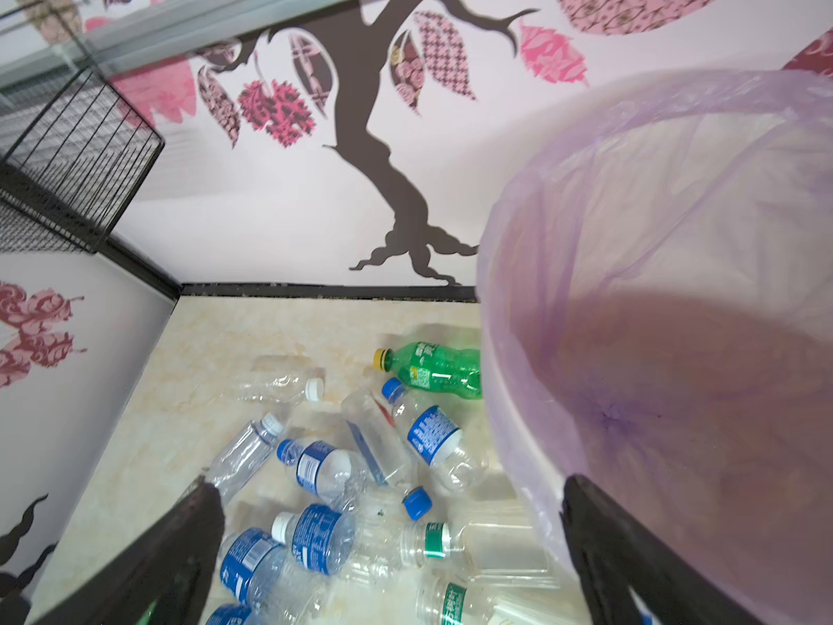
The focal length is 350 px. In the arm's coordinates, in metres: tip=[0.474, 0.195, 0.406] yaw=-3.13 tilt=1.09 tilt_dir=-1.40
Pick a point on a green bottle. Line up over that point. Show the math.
Green bottle: pixel (431, 367)
Where the gripper would land: (487, 539)
Gap right in the image ≈ -0.039 m
Gap up in the image ≈ 0.174 m
Image right, in the arm's axes = (cos(yaw), sin(yaw)) = (cos(-3.13), sin(-3.13)) = (-1.000, -0.012)
Image up, in the arm's axes = (-sin(yaw), cos(yaw)) = (0.012, -1.000)
Move = gap right × image right + gap up × image up = -0.039 × (-1.000, -0.012) + 0.174 × (0.012, -1.000) = (0.041, -0.174) m
Goal = tip + move = (0.474, 0.195) + (0.041, -0.174) = (0.515, 0.021) m
Distance to move = √(0.041² + (-0.174)²) = 0.179 m
Lined up to begin with (within 0.02 m)? 0.179 ≥ 0.02, so no
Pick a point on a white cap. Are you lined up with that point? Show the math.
White cap: pixel (278, 528)
Where the gripper would land: (487, 539)
Gap right in the image ≈ -0.247 m
Gap up in the image ≈ 0.014 m
Image right, in the arm's axes = (cos(yaw), sin(yaw)) = (cos(-3.13), sin(-3.13)) = (-1.000, -0.012)
Image up, in the arm's axes = (-sin(yaw), cos(yaw)) = (0.012, -1.000)
Move = gap right × image right + gap up × image up = -0.247 × (-1.000, -0.012) + 0.014 × (0.012, -1.000) = (0.247, -0.011) m
Goal = tip + move = (0.474, 0.195) + (0.247, -0.011) = (0.721, 0.184) m
Distance to move = √(0.247² + (-0.011)²) = 0.247 m
Lined up (within 0.02 m)? 0.247 ≥ 0.02, so no
